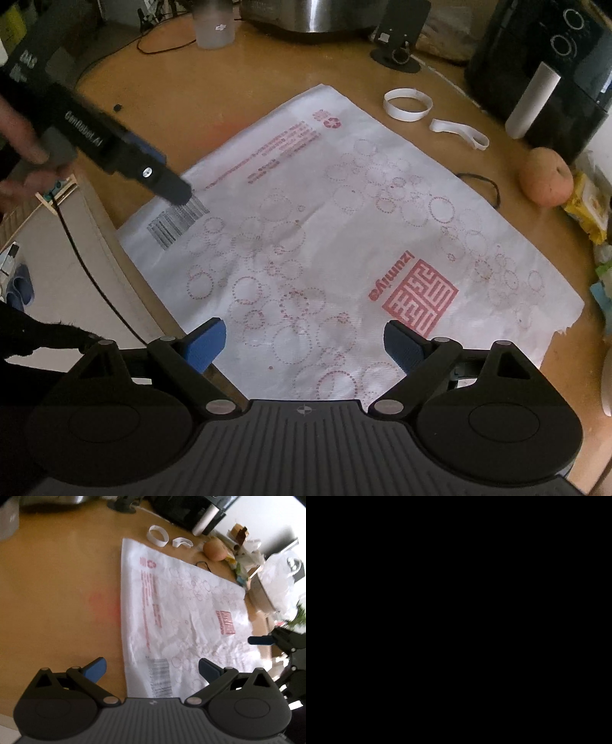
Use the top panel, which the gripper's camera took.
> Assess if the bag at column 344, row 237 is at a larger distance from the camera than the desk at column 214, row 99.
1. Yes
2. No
2. No
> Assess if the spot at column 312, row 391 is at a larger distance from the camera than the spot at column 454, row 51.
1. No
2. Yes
1. No
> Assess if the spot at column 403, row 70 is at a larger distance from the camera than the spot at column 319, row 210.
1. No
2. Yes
2. Yes
